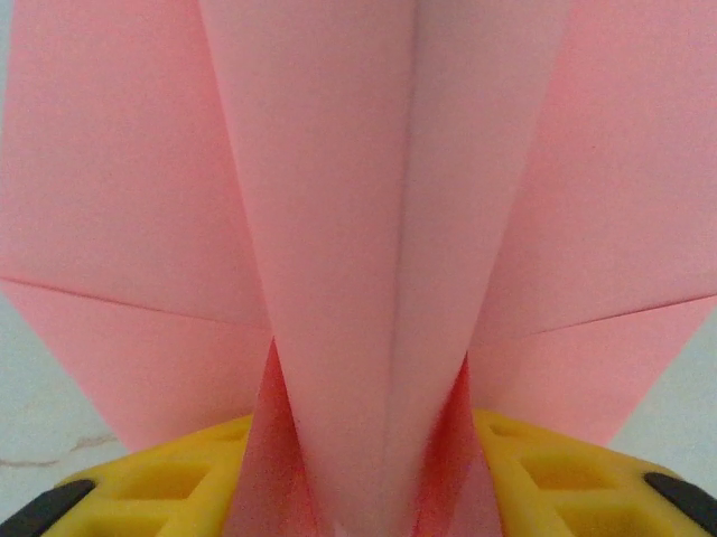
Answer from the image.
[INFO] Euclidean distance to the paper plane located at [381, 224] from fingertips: 5.2 cm
